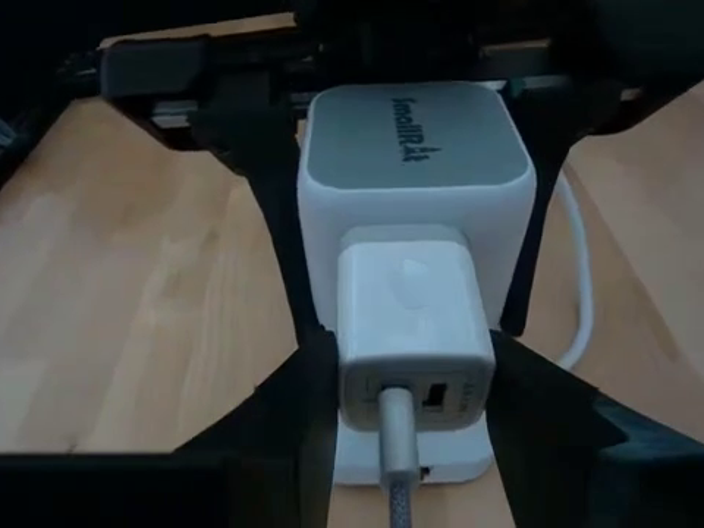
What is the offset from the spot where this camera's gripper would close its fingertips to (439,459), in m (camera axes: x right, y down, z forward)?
(0.025, 0.062, 0.089)

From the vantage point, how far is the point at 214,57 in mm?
140

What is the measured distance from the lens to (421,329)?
9.2cm

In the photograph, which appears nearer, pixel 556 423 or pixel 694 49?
pixel 556 423

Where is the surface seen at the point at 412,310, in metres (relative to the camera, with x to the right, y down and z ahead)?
(0.012, 0.009, 0.096)

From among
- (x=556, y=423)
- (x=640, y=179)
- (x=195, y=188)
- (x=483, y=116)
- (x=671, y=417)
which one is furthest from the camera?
(x=195, y=188)

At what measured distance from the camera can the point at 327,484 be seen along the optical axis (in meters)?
0.081

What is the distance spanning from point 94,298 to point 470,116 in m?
0.286

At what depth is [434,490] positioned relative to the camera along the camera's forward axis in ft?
0.681

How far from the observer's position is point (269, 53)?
0.143 metres

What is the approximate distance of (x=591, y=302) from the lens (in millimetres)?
265

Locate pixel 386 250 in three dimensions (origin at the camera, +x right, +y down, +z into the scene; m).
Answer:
(0.008, -0.003, 0.106)

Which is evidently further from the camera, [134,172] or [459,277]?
[134,172]

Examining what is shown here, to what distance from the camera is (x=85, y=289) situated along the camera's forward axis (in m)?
0.324

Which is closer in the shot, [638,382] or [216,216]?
[638,382]

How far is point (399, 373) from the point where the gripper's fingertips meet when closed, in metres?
0.019

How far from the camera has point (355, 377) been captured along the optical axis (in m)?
0.092

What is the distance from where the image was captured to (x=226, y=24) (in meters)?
0.662

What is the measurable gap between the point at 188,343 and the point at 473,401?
223 mm

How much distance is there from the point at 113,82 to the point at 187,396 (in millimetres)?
172

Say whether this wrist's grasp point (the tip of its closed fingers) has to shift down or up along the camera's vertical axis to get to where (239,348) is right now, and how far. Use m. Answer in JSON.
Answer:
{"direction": "down", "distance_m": 0.029}

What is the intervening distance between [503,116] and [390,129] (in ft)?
0.096

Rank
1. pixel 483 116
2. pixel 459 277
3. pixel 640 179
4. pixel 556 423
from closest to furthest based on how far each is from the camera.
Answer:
1. pixel 556 423
2. pixel 459 277
3. pixel 483 116
4. pixel 640 179

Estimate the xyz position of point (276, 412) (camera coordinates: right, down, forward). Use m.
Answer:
(-0.011, 0.021, 0.067)

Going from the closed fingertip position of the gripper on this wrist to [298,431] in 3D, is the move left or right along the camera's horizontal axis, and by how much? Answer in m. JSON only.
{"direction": "left", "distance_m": 0.019}

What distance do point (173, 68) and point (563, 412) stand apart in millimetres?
133

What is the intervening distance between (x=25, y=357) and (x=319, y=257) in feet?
0.854
